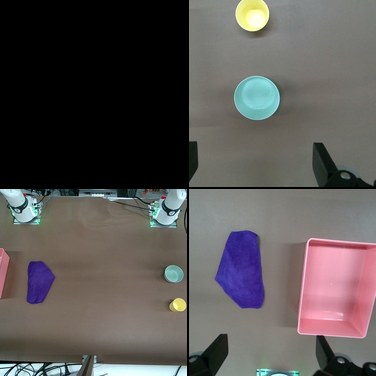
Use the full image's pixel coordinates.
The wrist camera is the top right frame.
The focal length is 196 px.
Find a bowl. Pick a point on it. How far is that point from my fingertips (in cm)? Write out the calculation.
Where the fingertips would meet: at (256, 145), depth ≈ 16.4 cm
Bowl: at (256, 98), depth ≈ 55.3 cm
Ahead = object depth - fingertip depth = 55.3 - 16.4 = 38.9 cm
Right of the fingertips ≈ -2.5 cm
Down from the fingertips ≈ 1.2 cm
Distance = √(ahead² + right² + down²) = √(38.9² + (-2.5)² + 1.2²) = 39.0 cm
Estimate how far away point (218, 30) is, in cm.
52.9
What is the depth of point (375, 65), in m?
0.535
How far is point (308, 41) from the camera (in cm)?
52.8
